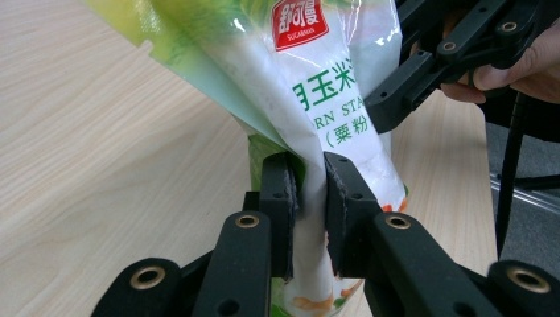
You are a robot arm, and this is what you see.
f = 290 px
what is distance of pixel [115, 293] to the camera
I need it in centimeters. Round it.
Approx. 5 centimeters

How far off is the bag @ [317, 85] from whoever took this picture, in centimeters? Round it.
Approx. 10 centimeters

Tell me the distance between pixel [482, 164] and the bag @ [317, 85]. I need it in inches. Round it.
Approx. 9 inches

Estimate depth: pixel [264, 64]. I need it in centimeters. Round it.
Approx. 8 centimeters

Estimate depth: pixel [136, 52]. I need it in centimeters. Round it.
Approx. 31 centimeters

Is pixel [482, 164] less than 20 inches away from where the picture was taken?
Yep

